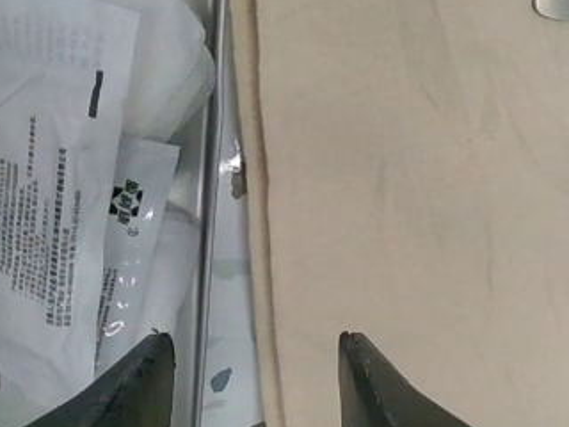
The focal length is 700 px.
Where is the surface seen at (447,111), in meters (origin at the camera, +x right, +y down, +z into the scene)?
(0.054, -0.034, 0.231)

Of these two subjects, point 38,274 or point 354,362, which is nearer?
point 354,362

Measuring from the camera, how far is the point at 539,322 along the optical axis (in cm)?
27.2

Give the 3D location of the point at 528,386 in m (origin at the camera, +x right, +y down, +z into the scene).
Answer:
(0.101, 0.072, 0.283)

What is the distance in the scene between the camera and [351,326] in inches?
9.99

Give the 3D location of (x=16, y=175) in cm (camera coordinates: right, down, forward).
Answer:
(-7.6, -1.1, 19.7)

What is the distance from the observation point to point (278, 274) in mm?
240

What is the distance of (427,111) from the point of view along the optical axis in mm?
230

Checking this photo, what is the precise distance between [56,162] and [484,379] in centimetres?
18.6

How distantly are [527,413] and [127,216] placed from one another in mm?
189

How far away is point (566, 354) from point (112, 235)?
0.621 ft

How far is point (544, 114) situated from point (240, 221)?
111 millimetres

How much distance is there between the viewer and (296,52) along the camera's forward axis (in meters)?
0.214

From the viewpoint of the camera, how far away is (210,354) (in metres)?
0.252

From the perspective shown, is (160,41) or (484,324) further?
(484,324)

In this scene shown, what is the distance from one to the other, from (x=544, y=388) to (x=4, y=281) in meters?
0.214

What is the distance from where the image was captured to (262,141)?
0.729 feet

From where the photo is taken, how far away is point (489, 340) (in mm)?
271

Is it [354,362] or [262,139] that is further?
[262,139]

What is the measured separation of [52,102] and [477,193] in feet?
0.474

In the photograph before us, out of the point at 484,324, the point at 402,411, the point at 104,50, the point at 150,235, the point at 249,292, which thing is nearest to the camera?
the point at 402,411

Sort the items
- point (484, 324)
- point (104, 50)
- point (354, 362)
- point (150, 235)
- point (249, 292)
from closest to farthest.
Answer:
point (354, 362)
point (104, 50)
point (150, 235)
point (249, 292)
point (484, 324)

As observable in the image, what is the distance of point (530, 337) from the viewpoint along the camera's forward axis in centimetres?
27.4
